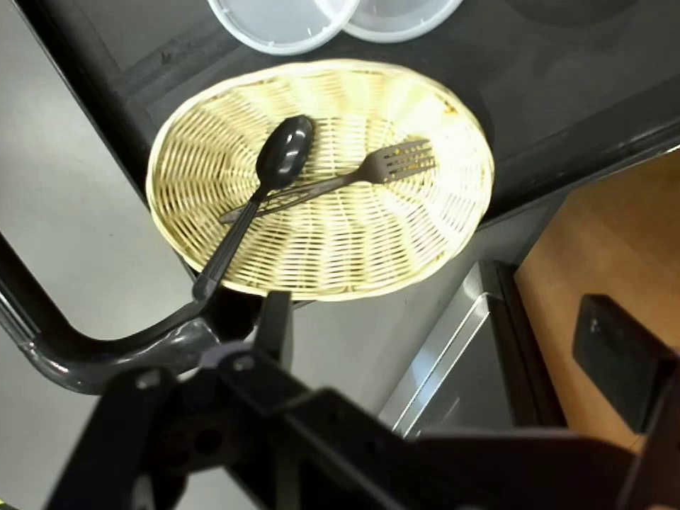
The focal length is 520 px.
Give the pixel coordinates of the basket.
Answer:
(347, 248)

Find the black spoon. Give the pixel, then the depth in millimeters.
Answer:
(259, 193), 398 millimeters

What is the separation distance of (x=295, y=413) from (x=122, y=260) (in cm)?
151.5

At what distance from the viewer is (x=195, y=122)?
365 mm

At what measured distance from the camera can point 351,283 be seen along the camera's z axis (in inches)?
15.24

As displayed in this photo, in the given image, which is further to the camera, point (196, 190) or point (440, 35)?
point (196, 190)

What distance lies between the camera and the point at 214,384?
4.32 inches

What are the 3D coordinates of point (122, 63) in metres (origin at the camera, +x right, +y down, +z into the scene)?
(-0.167, -0.148, 0.402)

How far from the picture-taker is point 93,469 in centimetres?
8.2

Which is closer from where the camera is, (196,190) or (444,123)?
(444,123)

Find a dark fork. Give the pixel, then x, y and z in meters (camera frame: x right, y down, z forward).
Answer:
[374,169], at (0.026, -0.064, 0.388)

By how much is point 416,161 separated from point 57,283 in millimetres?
1464

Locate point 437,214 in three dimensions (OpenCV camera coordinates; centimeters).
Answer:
(7.1, -3.0, 38.0)

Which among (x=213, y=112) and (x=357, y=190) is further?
(x=357, y=190)

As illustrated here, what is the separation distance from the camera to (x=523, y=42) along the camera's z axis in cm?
35.1

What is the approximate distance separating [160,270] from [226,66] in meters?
1.179

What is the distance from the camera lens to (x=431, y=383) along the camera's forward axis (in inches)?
42.78

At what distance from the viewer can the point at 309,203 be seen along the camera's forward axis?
1.356ft

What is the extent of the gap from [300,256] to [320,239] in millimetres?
21

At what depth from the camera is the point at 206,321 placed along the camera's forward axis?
0.397 meters
